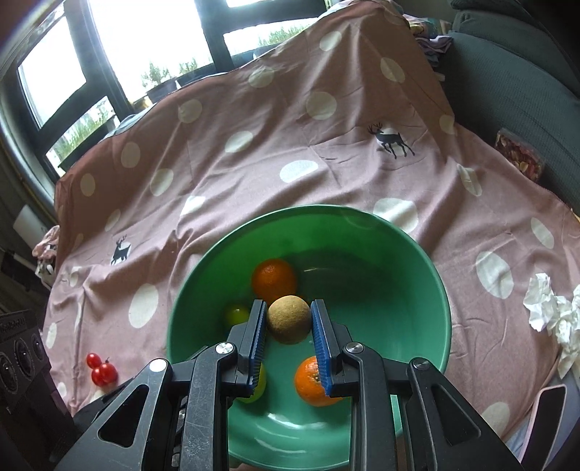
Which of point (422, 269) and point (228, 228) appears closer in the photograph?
point (422, 269)

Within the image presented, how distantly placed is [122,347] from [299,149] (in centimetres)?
47.2

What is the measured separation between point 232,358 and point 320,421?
0.137 meters

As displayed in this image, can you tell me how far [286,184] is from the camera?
334 millimetres

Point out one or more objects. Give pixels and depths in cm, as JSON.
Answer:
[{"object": "pink cloth", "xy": [290, 152], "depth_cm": 41.5}]

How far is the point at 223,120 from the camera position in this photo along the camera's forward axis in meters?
0.455

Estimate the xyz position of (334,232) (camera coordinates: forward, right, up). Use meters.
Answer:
(0.209, 0.043, 0.015)

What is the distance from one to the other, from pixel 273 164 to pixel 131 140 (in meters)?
0.420

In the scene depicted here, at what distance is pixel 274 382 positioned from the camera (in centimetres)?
18.0

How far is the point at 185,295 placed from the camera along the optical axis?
17.6 cm

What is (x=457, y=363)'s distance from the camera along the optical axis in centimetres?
14.3

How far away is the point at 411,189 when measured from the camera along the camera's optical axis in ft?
0.989

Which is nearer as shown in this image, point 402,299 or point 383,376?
point 383,376

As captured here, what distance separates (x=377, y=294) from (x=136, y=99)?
4.619ft

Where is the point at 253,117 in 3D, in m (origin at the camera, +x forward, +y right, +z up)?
(0.451, -0.083, 0.305)

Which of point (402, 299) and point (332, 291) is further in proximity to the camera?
point (332, 291)

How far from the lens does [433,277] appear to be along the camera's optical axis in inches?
4.92

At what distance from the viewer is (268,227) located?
0.212 m
